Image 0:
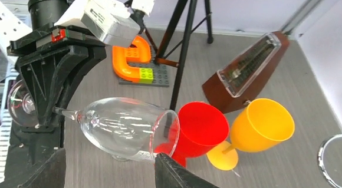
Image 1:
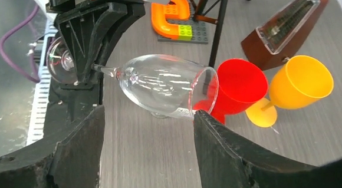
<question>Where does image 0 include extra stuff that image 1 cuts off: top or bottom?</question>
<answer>top</answer>
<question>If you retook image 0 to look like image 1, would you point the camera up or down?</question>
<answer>down</answer>
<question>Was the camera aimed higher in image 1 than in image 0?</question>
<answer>no</answer>
